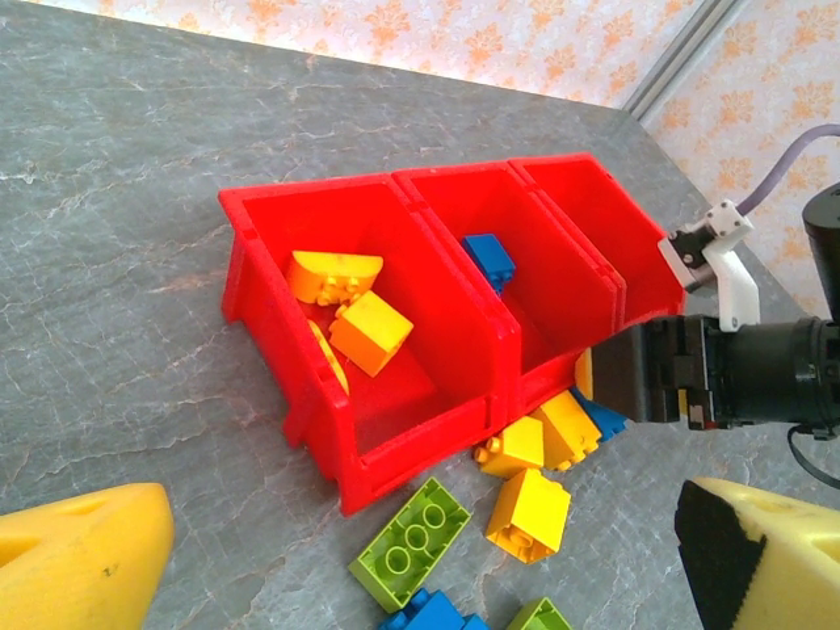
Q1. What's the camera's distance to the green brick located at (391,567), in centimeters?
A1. Somewhere near 26.3cm.

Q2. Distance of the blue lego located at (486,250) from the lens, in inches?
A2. Its depth is about 16.3in.

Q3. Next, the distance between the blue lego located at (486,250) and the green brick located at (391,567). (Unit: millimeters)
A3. They're about 246mm apart.

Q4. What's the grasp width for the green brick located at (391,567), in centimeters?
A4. About 3.2cm, judging by the image.

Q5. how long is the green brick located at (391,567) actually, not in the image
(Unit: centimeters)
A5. 6.6cm end to end.

